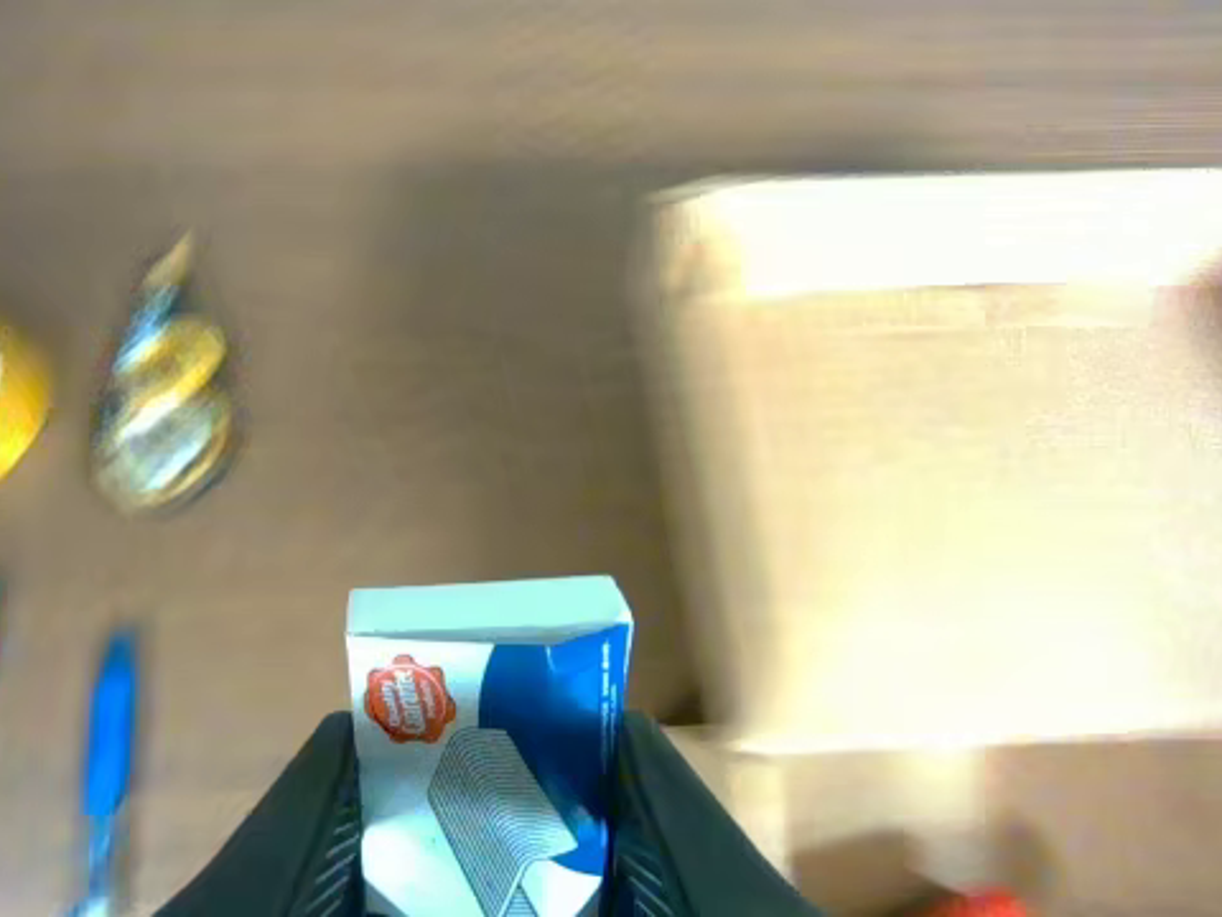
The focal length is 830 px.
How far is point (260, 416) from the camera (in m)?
0.311
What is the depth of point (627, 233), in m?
0.334
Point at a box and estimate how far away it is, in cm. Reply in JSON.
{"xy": [487, 661], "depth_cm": 7.8}
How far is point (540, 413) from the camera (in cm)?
31.4
